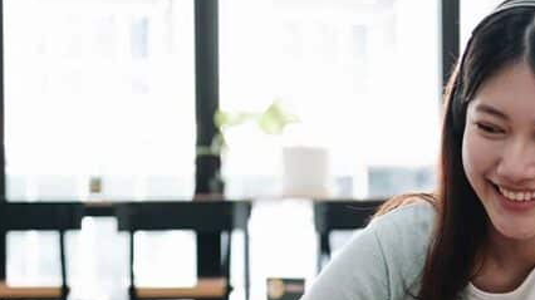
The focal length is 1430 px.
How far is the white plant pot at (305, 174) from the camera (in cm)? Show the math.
Endpoints: (305, 145), (305, 197)
Real size ≈ 20.2 cm
Size in the image = 197 − 145 = 52 px
Depth = focal length × real size / size in the image = 1430 × 20.2 / 52 = 555.5 cm
